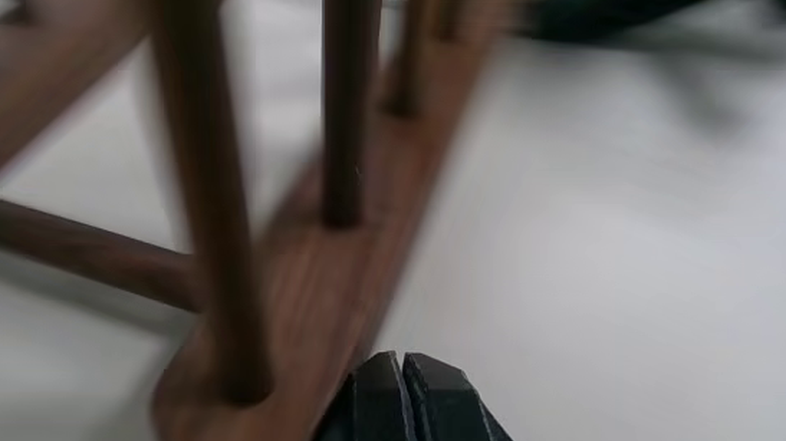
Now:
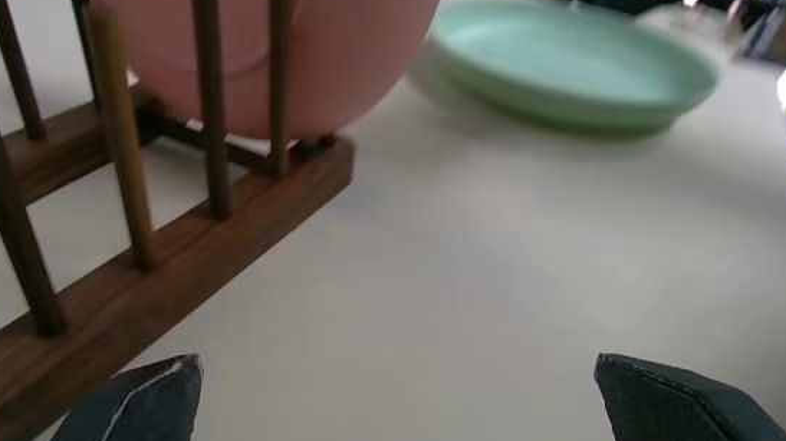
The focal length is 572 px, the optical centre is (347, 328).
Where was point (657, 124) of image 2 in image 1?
out of view
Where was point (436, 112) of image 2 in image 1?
out of view
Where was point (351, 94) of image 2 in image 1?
out of view
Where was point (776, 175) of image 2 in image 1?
out of view
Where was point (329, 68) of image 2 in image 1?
out of view
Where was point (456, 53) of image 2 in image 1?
out of view
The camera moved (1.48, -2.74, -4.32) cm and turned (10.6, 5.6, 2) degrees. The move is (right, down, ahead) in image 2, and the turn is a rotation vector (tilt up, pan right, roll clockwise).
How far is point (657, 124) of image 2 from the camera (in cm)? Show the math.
Match in image 1: out of view, so can't triangulate
Depth by eye: about 33.4 cm
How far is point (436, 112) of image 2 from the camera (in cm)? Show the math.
Match in image 1: out of view, so can't triangulate
Depth by eye: about 33.1 cm
